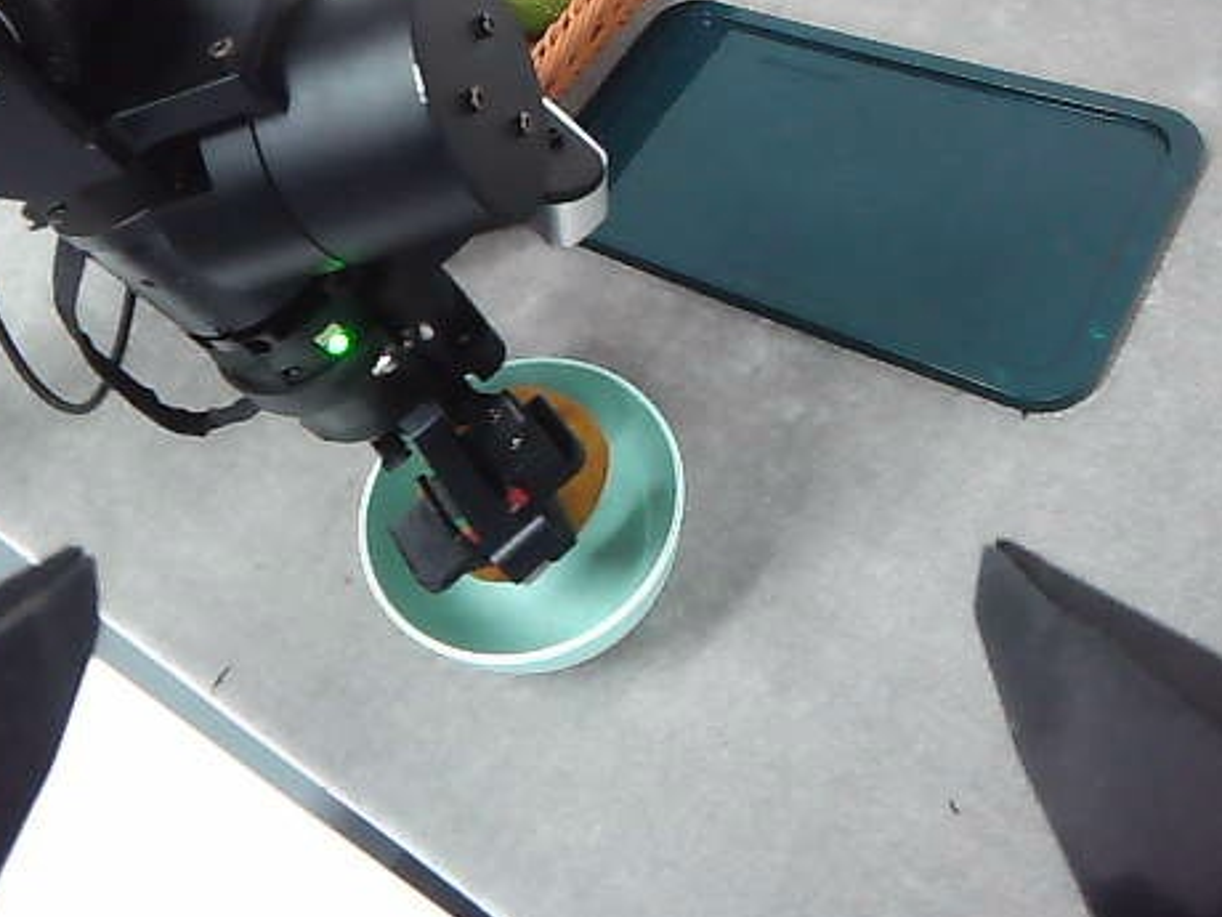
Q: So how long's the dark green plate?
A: 27.0 cm
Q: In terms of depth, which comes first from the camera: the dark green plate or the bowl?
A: The bowl
